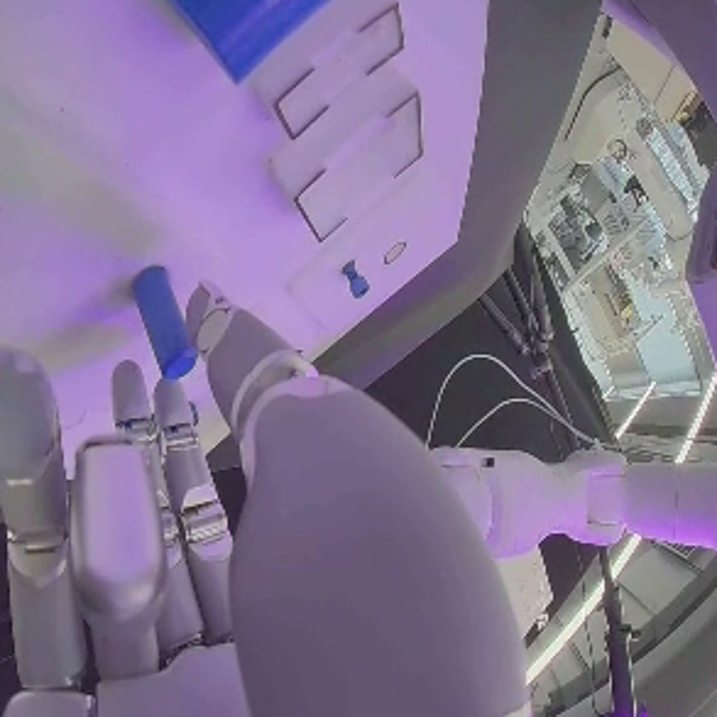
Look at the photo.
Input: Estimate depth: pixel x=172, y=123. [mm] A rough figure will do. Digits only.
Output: 95
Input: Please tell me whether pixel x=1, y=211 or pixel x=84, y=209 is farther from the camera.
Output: pixel x=84, y=209
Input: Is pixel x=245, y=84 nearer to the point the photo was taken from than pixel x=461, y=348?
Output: Yep
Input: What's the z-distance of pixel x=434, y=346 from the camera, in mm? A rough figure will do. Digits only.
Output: 779
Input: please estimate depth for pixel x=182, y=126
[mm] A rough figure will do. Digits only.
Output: 98
